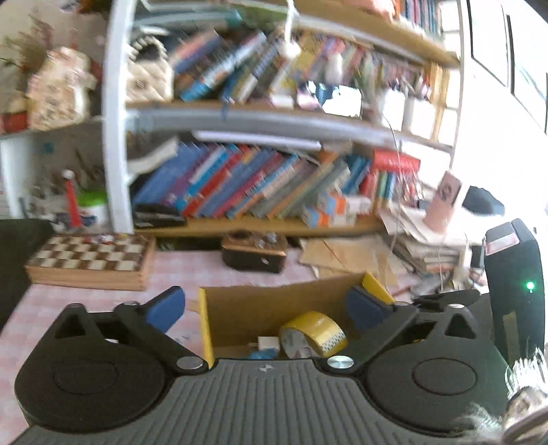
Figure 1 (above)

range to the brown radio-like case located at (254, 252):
50.4 centimeters
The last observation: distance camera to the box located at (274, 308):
32.5 centimeters
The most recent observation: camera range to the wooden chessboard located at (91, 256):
42.3 centimeters
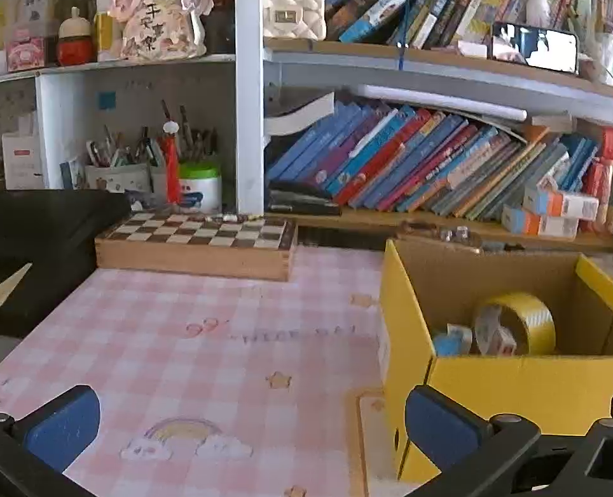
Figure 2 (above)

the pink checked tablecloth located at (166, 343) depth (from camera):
48.7 centimeters
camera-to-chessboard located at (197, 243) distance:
64.3 centimeters
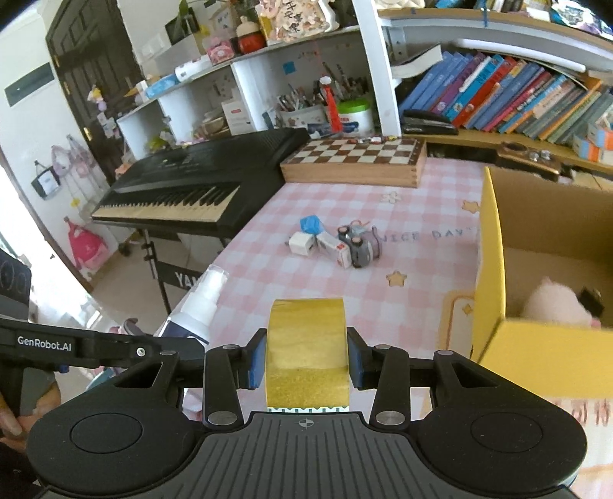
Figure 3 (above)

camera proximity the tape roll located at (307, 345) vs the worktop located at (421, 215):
The tape roll
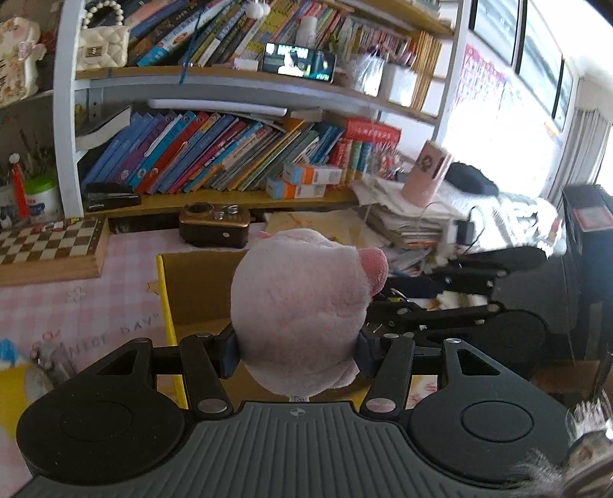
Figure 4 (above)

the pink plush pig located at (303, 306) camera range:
10.6 centimeters
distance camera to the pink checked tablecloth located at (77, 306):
33.3 centimeters
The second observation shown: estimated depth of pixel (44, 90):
77.5 centimeters
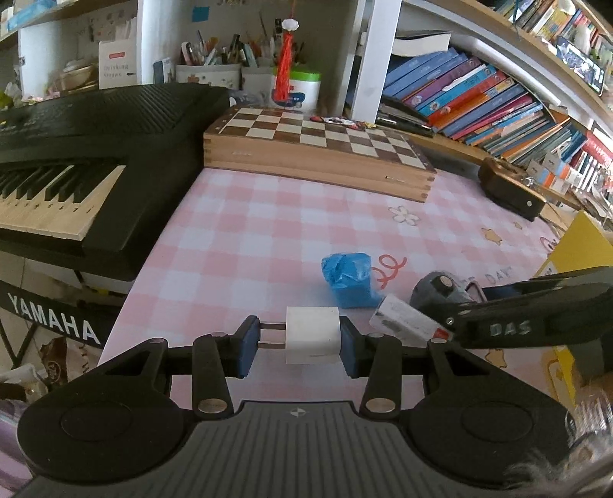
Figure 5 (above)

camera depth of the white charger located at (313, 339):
13.0 centimeters
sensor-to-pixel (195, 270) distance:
21.2 centimeters
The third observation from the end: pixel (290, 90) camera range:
85.3 centimeters
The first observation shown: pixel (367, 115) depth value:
53.3 centimeters
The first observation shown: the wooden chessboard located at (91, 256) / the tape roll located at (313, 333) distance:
43.0 centimeters
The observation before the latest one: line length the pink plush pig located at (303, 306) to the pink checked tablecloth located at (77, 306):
40.4 centimeters
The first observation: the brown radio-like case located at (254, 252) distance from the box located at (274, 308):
19.1 centimeters
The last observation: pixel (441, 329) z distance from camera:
15.8 centimeters
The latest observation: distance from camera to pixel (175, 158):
28.1 centimeters
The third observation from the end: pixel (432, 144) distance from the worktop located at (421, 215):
26.3 centimeters
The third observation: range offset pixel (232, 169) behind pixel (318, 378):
54.8 centimeters
